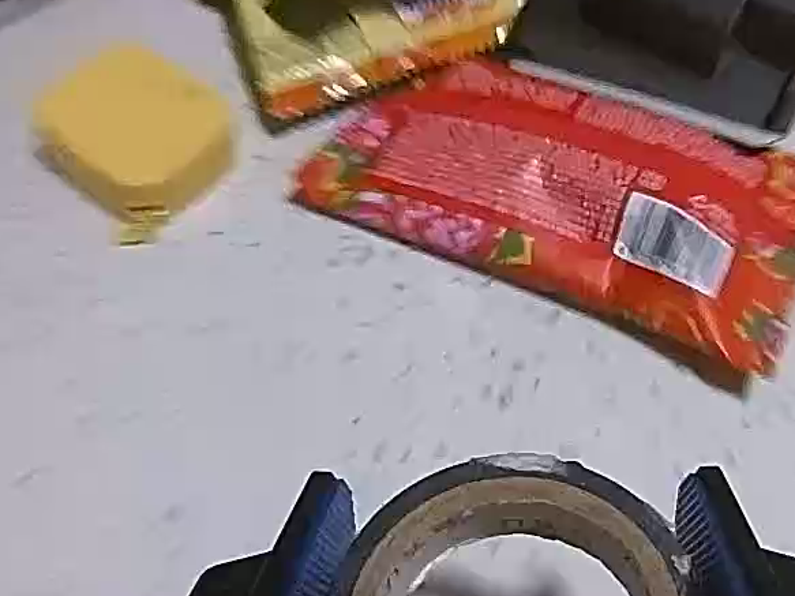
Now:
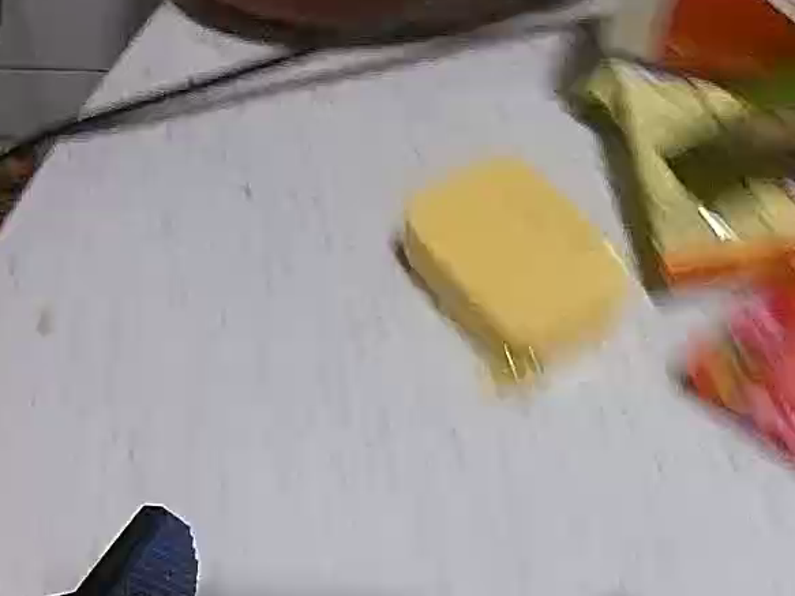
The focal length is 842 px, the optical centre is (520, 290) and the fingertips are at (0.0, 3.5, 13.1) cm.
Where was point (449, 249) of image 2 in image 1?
[72, 130]
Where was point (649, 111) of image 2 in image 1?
out of view
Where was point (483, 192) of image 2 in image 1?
[95, 76]
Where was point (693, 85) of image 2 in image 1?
out of view
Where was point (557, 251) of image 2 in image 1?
[165, 108]
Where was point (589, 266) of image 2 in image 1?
[195, 113]
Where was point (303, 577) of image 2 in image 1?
out of view
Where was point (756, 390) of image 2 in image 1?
[363, 188]
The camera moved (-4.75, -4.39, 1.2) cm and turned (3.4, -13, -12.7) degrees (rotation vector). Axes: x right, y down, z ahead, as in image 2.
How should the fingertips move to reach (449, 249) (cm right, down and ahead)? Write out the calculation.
Match in image 1: (72, 130)
Lens distortion: too large to triangulate
Estimated depth ≈ 22.7 cm
Right of the camera = (x - centre x) * depth / focal length = (449 - 520) * 22.7 / 842 = -1.9 cm
Down from the camera = (y - centre y) * depth / focal length = (249 - 290) * 22.7 / 842 = -1.1 cm
From the fingertips = (right, down, depth) - fingertips = (-1.9, -1.1, 22.7) - (0.0, 3.5, 13.1) = (-1.9, -4.6, 9.6) cm
Between the fingers? no
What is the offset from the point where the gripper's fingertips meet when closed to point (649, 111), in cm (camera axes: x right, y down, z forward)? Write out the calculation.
Match in image 1: out of view, so can't triangulate
Estimated depth ≈ 26.8 cm
Right of the camera = (x - centre x) * depth / focal length = (649 - 520) * 26.8 / 842 = 4.1 cm
Down from the camera = (y - centre y) * depth / focal length = (111 - 290) * 26.8 / 842 = -5.7 cm
From the fingertips = (right, down, depth) - fingertips = (4.1, -5.7, 26.8) - (0.0, 3.5, 13.1) = (4.1, -9.2, 13.7) cm
Between the fingers? no
